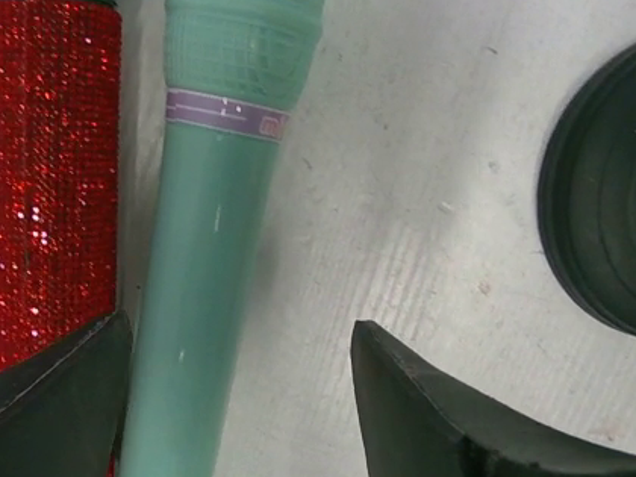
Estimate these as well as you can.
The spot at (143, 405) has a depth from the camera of 18.0 cm.
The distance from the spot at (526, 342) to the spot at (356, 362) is 10.7 cm.
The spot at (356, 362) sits 14.3 cm from the camera.
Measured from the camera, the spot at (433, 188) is 21.2 cm away.
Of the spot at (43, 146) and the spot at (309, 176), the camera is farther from the spot at (309, 176).
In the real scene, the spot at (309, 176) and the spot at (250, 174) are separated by 4.0 cm, point to point.
